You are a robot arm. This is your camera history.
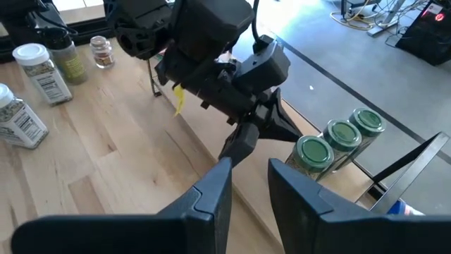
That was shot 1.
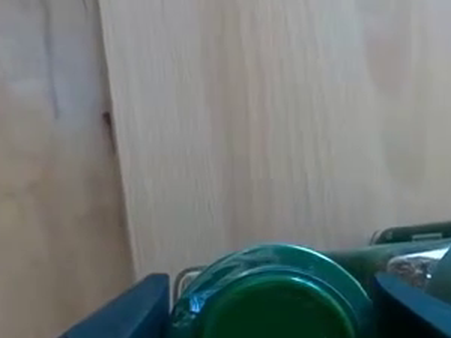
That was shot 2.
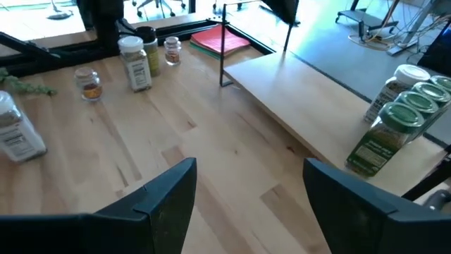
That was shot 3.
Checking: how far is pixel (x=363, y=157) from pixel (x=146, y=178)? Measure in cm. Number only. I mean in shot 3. 32.2
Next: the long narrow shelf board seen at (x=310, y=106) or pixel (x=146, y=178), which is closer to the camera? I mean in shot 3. pixel (x=146, y=178)
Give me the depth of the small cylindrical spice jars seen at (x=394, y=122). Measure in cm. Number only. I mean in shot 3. 27.1
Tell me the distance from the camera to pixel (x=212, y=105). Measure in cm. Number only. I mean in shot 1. 29.4
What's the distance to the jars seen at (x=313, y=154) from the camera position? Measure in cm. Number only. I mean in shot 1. 26.2
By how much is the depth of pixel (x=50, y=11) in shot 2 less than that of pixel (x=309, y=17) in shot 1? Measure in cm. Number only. 246.4
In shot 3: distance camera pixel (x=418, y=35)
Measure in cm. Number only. 284.9
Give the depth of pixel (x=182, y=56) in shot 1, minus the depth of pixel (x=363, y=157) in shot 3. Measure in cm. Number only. -5.2
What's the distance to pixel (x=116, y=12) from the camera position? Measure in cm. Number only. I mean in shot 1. 26.9
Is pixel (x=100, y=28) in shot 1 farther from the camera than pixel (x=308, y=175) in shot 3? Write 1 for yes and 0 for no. 1
